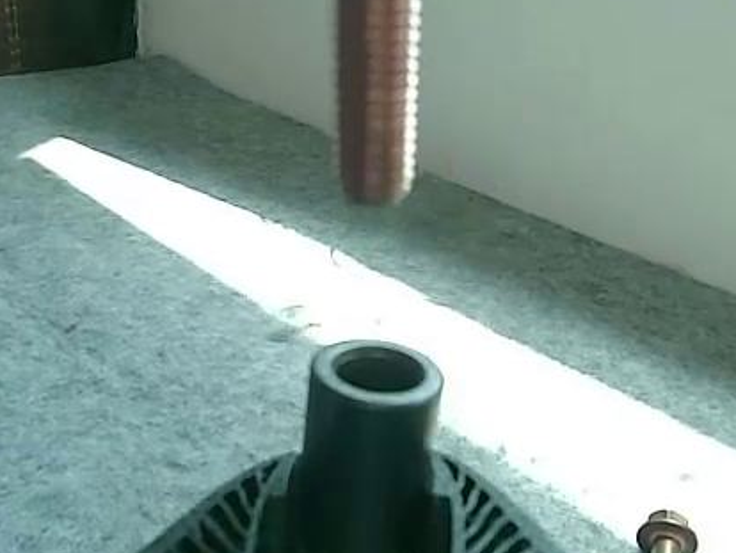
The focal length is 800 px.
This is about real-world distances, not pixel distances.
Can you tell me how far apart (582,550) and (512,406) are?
8.1 cm

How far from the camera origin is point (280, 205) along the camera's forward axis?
1.654 feet

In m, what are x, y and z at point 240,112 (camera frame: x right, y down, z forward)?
(-0.100, -0.128, 0.646)

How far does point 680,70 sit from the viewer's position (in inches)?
17.36

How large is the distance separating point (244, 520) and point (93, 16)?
71.2 cm

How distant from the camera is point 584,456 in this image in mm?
320

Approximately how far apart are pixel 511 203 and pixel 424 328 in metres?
0.175

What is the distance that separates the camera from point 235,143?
58.7 centimetres

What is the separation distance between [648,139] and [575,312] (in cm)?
11.9

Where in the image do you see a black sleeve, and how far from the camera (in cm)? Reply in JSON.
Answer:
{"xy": [376, 431], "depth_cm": 11.1}

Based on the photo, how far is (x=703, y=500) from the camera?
0.303 metres

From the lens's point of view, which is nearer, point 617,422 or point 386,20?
point 386,20

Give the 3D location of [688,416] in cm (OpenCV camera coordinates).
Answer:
(14.3, 6.2, 34.9)

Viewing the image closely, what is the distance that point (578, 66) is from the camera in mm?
480

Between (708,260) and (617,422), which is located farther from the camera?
(708,260)

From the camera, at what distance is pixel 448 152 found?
22.06 inches

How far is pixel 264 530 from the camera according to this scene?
0.110 metres

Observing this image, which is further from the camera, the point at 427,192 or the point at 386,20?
the point at 427,192
